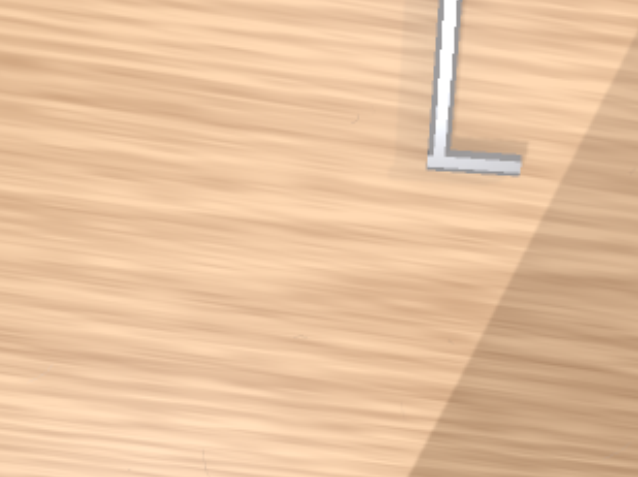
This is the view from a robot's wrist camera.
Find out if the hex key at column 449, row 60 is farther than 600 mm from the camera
no
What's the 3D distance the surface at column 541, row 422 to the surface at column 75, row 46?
154 mm
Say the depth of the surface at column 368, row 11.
264 mm
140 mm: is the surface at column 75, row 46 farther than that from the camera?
yes
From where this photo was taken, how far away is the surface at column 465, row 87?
266 mm
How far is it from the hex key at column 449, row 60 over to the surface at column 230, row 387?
104 mm
